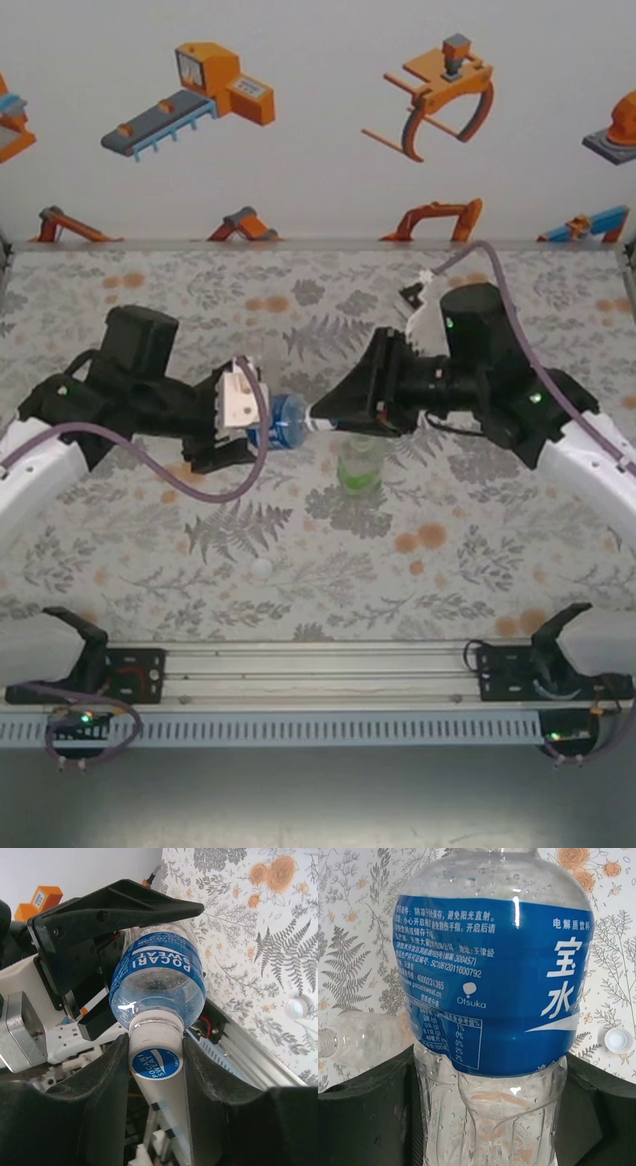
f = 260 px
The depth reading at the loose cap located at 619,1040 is 305 mm.
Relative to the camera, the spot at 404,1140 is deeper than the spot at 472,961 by 31 mm.
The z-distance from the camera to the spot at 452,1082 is 83 mm.
